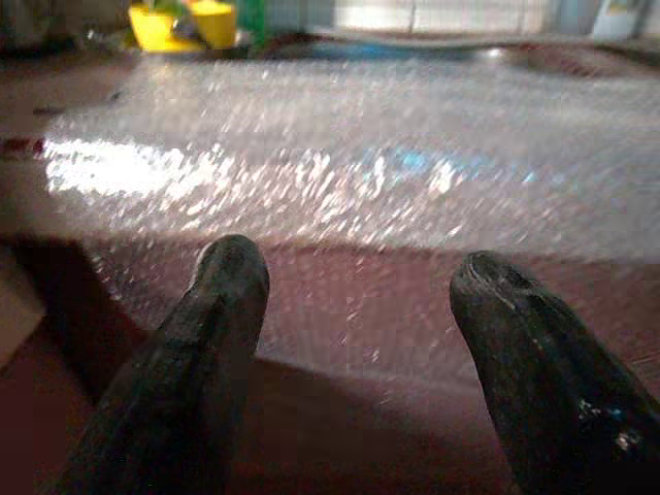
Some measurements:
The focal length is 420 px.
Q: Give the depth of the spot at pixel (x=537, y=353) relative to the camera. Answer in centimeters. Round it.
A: 7
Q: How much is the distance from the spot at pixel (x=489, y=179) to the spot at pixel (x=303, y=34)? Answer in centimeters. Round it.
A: 55
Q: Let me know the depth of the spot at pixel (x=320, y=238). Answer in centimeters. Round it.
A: 27
